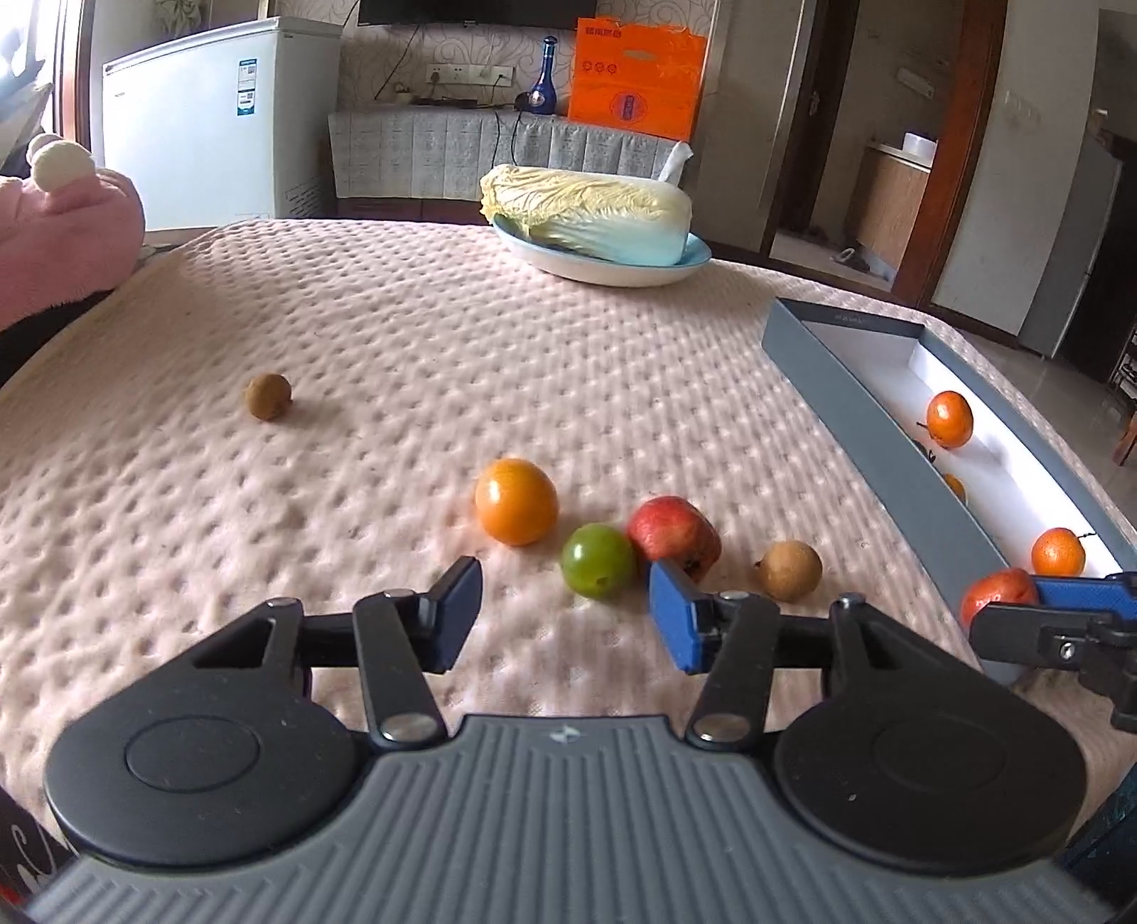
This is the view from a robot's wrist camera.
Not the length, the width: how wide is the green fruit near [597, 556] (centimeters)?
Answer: 2.6 centimeters.
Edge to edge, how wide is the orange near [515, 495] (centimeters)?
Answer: 3.1 centimeters.
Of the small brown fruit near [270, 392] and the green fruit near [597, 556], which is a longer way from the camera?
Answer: The small brown fruit.
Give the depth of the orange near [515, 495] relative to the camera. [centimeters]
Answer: 19.4 centimeters.
